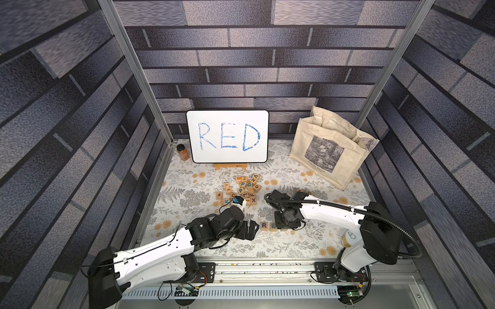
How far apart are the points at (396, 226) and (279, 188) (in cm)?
62.2
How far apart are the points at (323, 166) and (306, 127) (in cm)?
23.1
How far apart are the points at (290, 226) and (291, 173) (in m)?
0.399
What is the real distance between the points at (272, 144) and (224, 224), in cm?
74.4
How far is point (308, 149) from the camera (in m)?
0.996
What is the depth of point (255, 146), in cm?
100.9
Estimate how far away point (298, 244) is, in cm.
82.8
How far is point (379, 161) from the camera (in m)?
0.987
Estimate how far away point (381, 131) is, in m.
0.966
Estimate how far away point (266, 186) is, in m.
1.021
